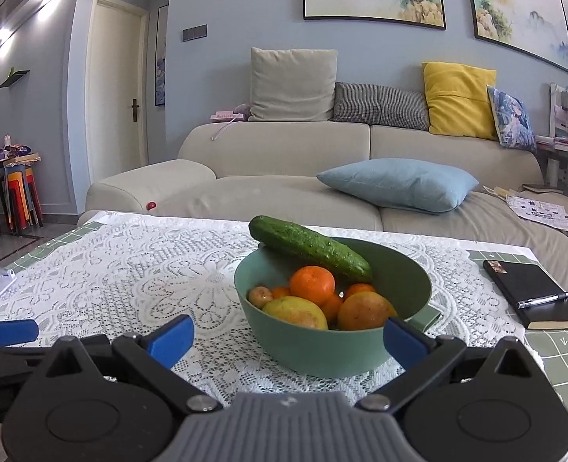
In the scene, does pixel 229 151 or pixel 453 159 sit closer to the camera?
pixel 453 159

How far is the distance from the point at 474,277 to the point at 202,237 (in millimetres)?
538

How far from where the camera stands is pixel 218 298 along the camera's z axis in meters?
0.39

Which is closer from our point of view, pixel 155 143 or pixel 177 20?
pixel 177 20

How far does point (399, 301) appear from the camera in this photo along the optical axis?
1.000 feet

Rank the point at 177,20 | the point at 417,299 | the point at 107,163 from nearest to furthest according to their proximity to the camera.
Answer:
the point at 417,299 < the point at 177,20 < the point at 107,163

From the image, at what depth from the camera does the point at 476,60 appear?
117.1 centimetres

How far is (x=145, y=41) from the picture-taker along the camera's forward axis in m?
2.48

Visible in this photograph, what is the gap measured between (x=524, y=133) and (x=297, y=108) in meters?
1.21

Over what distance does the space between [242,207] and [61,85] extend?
229.7 centimetres

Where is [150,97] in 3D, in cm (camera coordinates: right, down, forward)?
(-142.5, -144.5, 268.8)

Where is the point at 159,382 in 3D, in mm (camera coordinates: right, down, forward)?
(-31, 37, 61)

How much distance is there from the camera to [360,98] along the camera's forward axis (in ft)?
4.35

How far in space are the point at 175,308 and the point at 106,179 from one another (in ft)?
2.87

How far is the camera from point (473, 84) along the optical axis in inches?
44.65

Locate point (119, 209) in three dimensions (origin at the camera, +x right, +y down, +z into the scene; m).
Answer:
(-0.571, -0.082, 0.911)

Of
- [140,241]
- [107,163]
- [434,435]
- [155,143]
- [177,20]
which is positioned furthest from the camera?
[155,143]

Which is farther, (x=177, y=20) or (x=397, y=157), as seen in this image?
(x=177, y=20)

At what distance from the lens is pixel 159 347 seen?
9.6cm

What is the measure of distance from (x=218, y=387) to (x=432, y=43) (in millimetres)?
1753

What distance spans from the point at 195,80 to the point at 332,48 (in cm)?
81.8

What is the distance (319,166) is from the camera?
1339 millimetres

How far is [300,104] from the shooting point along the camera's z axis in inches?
54.89
